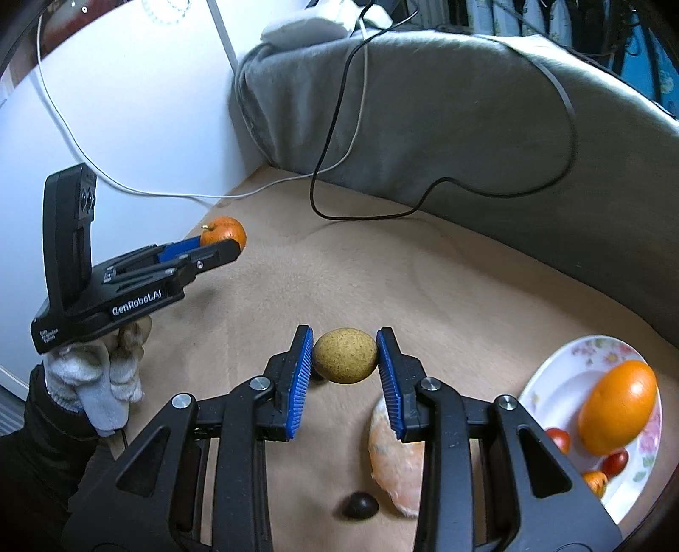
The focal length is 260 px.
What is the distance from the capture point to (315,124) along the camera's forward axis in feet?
0.925

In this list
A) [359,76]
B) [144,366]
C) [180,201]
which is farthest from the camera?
[180,201]

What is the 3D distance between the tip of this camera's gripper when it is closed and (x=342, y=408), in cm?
8.2

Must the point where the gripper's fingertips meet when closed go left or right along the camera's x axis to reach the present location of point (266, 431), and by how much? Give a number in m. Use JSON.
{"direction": "left", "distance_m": 0.022}

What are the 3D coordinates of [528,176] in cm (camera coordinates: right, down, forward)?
(15.3, -7.6, 16.2)

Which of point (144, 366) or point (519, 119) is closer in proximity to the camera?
point (519, 119)

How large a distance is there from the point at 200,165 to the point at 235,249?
0.764ft

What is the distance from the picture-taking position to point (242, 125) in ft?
1.135

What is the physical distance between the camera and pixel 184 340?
24.0 centimetres

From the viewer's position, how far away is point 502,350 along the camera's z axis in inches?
6.74

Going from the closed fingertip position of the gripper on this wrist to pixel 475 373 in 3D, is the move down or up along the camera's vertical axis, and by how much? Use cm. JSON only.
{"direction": "down", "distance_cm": 4.2}

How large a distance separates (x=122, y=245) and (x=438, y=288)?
401 mm

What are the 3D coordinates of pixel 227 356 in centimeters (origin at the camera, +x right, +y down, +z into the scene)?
(-10.8, 8.2, 22.1)

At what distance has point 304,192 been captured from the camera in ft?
1.146

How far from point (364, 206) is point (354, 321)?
0.485 feet

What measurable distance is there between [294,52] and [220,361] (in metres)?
0.341

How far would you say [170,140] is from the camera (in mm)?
271

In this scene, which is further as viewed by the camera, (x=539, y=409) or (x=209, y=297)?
(x=209, y=297)

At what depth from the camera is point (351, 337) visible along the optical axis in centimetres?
10.8

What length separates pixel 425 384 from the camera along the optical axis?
0.239 ft

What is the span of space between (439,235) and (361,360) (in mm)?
191

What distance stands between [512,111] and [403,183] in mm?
150

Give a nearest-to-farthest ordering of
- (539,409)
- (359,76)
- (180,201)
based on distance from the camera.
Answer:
(539,409) < (359,76) < (180,201)

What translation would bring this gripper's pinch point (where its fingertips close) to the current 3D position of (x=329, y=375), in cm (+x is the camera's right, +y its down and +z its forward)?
(-0.6, 0.9, -2.3)

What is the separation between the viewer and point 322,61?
202 millimetres

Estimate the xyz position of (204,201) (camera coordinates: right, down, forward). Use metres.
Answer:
(-0.214, -0.107, 0.360)

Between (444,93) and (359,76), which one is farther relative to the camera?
(359,76)
